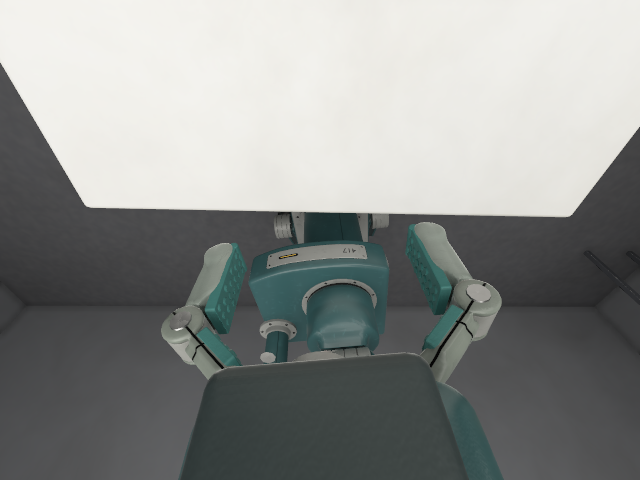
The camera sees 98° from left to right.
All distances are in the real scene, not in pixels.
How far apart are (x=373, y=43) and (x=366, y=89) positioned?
57 mm

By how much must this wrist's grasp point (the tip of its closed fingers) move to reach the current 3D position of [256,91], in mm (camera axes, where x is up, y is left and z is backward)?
(225, 97, -299)

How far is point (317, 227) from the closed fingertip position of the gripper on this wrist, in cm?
62.9

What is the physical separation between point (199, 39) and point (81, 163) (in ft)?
0.999

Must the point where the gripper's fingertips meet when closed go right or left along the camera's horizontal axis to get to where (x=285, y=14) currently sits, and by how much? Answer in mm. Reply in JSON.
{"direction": "left", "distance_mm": 46}

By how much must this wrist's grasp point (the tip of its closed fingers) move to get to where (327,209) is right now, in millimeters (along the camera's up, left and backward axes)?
(64, -14, -441)

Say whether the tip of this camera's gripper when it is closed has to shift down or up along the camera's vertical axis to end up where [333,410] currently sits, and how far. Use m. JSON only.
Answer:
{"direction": "down", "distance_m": 0.018}

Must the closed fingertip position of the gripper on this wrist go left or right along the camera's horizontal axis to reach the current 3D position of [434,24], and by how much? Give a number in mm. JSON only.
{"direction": "right", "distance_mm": 152}

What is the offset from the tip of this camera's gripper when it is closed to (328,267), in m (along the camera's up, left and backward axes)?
(-0.051, -0.015, -0.426)

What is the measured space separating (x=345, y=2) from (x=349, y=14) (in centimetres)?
1.3

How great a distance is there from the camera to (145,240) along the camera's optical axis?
1560 mm

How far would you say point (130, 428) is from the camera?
4.566ft

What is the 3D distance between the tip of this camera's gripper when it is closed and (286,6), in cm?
38.5

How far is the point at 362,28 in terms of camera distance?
1.226 ft

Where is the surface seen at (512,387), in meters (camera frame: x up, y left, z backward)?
(-0.861, -1.124, -1.631)

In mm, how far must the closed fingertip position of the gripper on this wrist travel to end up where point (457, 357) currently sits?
64

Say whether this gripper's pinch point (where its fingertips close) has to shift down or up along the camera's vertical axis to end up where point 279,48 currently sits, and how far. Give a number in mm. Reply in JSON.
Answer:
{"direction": "up", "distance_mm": 267}

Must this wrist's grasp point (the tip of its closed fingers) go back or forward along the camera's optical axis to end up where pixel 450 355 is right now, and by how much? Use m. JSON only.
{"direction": "back", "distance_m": 0.047}

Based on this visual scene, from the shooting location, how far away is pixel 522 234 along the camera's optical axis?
1.621 meters

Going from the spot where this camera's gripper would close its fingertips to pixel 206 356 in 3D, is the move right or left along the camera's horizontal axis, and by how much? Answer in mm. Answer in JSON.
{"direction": "left", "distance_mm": 33}
